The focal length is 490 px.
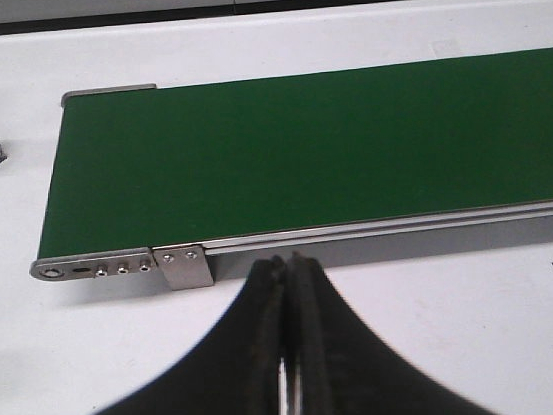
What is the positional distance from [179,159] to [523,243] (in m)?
0.286

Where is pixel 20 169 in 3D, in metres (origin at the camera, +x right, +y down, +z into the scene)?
(-0.236, -0.035, 0.459)

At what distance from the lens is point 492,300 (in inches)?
14.96

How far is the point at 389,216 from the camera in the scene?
340 millimetres

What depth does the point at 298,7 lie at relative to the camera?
56.4 centimetres

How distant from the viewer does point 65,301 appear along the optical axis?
0.391 meters

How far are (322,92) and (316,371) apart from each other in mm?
351

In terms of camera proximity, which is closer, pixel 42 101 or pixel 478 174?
pixel 478 174

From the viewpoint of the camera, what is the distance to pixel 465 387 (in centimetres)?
34.9

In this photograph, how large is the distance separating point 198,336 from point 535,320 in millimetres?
252

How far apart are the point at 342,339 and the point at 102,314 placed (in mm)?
340

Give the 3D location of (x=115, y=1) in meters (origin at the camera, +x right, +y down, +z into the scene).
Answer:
(-0.178, -0.228, 0.537)

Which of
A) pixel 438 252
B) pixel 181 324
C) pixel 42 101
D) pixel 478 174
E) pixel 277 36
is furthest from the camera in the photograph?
pixel 277 36

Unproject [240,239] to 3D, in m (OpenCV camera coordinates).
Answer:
(-0.025, 0.022, 0.340)

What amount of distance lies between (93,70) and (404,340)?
0.406m

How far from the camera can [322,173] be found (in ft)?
1.186

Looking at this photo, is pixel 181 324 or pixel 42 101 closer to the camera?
pixel 181 324

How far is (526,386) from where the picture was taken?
34.7 centimetres

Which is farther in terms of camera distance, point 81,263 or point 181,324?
point 181,324

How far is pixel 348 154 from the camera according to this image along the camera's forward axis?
369mm

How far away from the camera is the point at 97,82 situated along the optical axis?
1.676 feet

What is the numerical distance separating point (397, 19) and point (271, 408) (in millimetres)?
550

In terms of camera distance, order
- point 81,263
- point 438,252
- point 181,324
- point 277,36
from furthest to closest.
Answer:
point 277,36 > point 438,252 > point 181,324 > point 81,263
